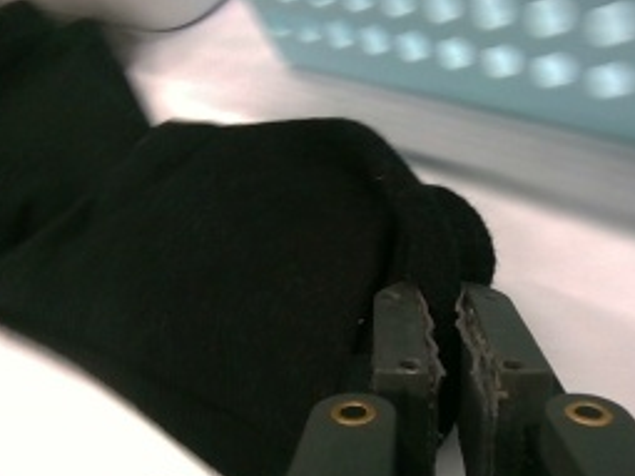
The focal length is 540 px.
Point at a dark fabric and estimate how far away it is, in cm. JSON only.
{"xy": [183, 247], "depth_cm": 16.1}
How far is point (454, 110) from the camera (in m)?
0.173
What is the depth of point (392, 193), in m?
0.136
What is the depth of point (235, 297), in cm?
13.8
